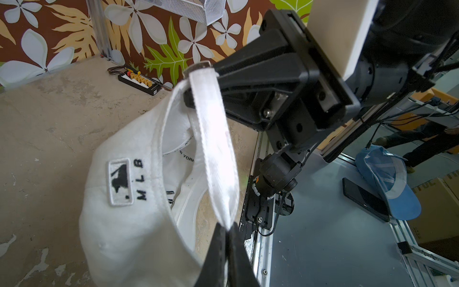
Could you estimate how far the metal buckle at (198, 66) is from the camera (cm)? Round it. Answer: Approximately 10 centimeters
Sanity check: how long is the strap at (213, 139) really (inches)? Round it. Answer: Approximately 3 inches
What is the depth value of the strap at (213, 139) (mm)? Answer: Approximately 86 millimeters
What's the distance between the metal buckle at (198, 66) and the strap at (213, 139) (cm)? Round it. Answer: Approximately 5 centimeters
